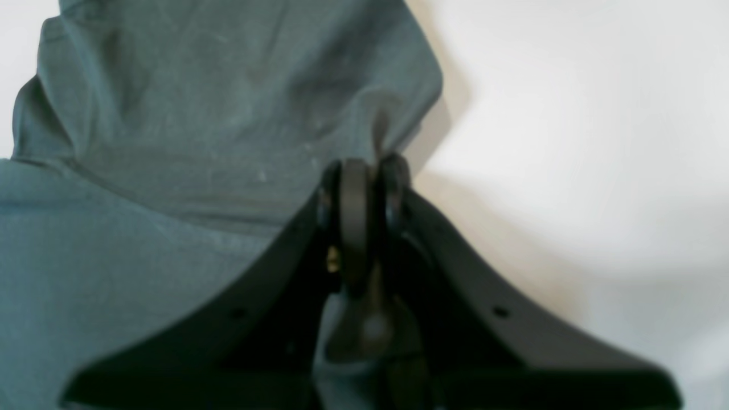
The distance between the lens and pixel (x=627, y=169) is 11.9 cm.
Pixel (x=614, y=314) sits 11.8 cm from the camera.
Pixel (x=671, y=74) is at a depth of 11.6 cm.
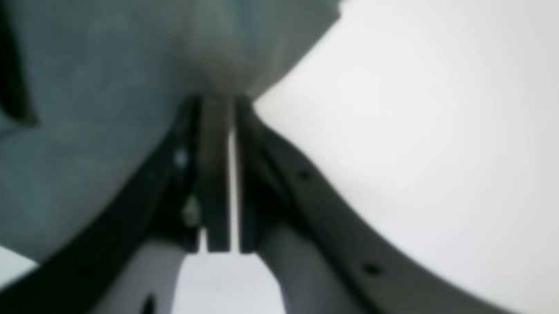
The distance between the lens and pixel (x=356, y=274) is 6.0 cm.
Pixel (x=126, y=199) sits 7.3 cm from the camera.
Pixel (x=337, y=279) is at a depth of 6.1 cm.
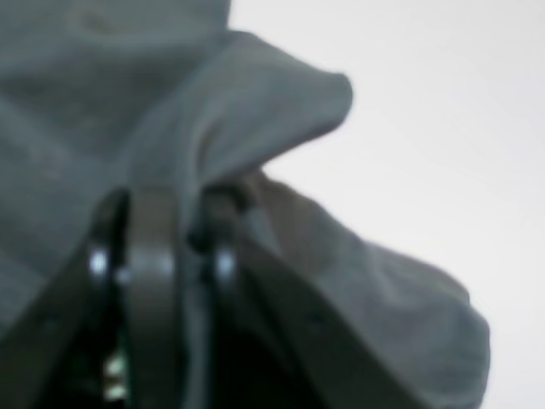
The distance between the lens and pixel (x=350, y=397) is 6.7 cm.
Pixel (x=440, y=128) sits 28.6 cm from the camera.
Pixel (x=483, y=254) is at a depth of 29.4 cm.
